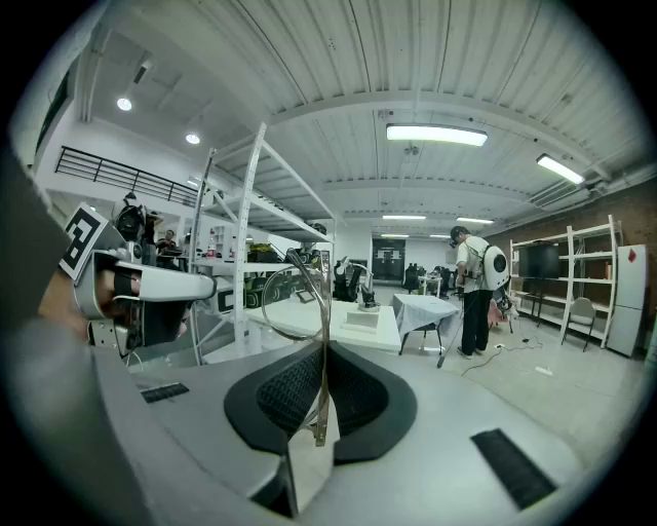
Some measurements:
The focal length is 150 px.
In camera coordinates, the point at (260, 210) has a depth of 4ft.
The straight-line distance between the point at (287, 197) and the point at (341, 164) is 5ft.
Comparing the point at (341, 164) with the point at (287, 197), the nearer to the camera is the point at (287, 197).
By my estimate, the point at (298, 142) is 7ft from the camera.
Of the point at (295, 118) and the point at (436, 214), the more distant from the viewpoint is the point at (436, 214).
Along the camera's viewing axis, the point at (425, 178) is 9ft out.
The point at (425, 178) and the point at (298, 142) are 8ft apart.
